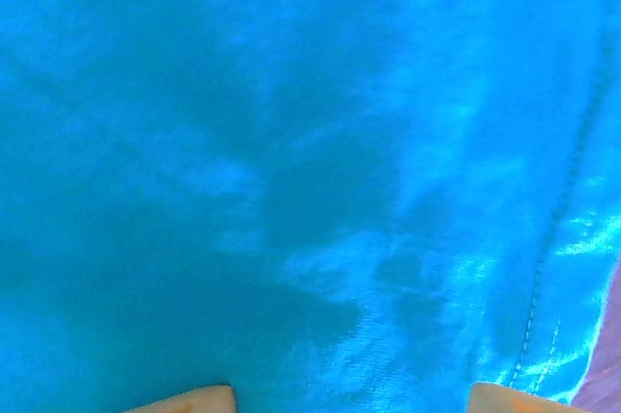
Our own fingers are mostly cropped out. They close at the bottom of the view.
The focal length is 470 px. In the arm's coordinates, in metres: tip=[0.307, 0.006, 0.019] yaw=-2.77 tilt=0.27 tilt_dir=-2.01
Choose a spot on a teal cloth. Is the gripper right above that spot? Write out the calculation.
Teal cloth: at (341, 183)
Spot straight below the gripper: (346, 387)
Error right in the image ≈ -0.001 m
Error up in the image ≈ 0.043 m
Image right, in the arm's axes = (cos(yaw), sin(yaw)) = (cos(-2.77), sin(-2.77)) = (-0.932, -0.363)
Image up, in the arm's axes = (-sin(yaw), cos(yaw)) = (0.363, -0.932)
Move = error right × image right + error up × image up = -0.001 × (-0.932, -0.363) + 0.043 × (0.363, -0.932) = (0.017, -0.040) m
New position = tip + move = (0.307, 0.006) + (0.017, -0.040) = (0.324, -0.034) m
Length of the move = √(0.017² + (-0.040)²) = 0.043 m
Lined up (within 0.02 m)? 0.043 ≥ 0.02, so no
